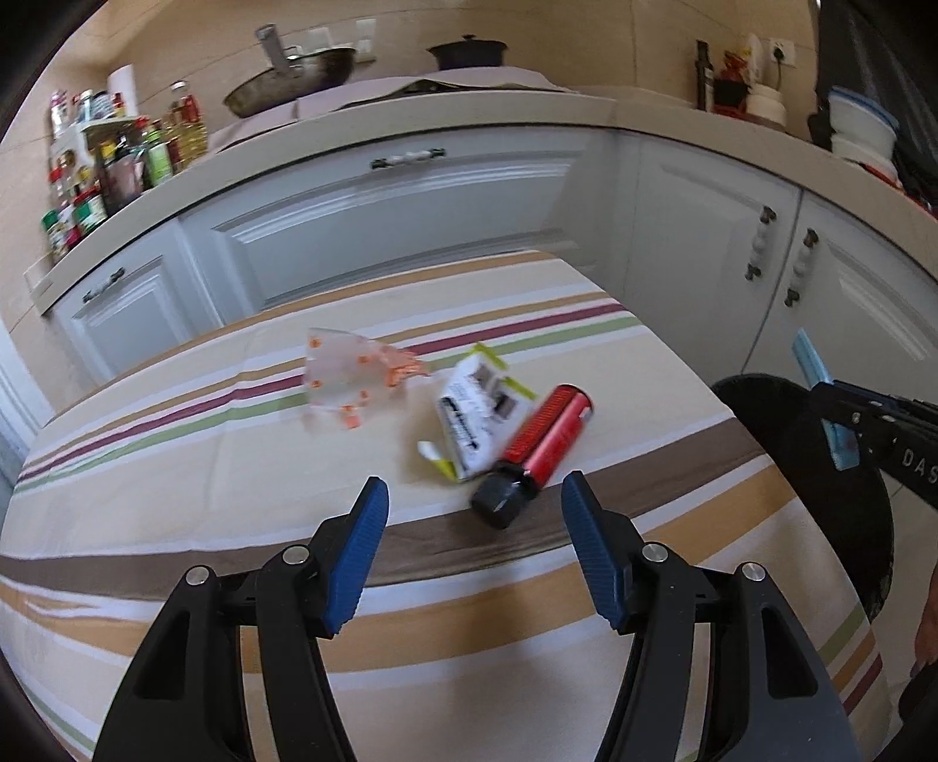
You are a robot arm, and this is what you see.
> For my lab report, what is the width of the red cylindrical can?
That'd be about 2.1 cm.
